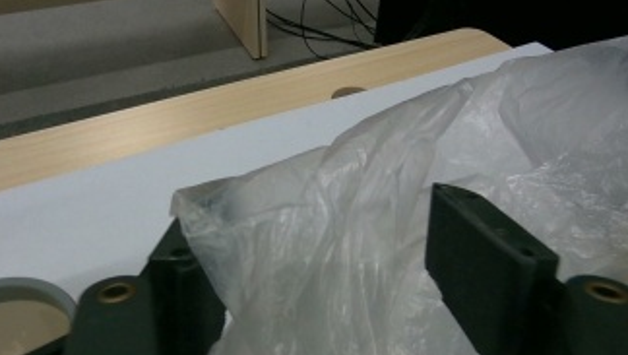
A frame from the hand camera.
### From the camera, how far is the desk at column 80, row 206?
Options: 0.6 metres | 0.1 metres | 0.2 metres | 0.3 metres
0.3 metres

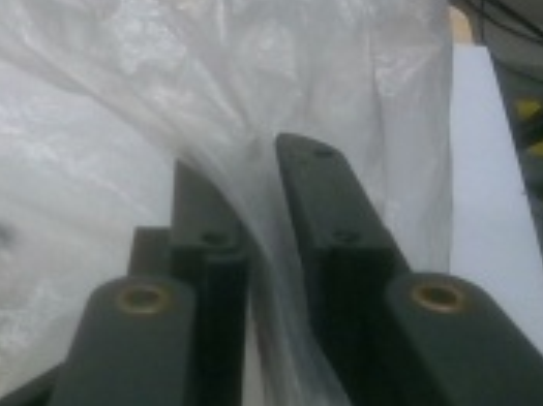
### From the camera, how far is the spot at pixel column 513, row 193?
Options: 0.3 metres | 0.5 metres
0.3 metres

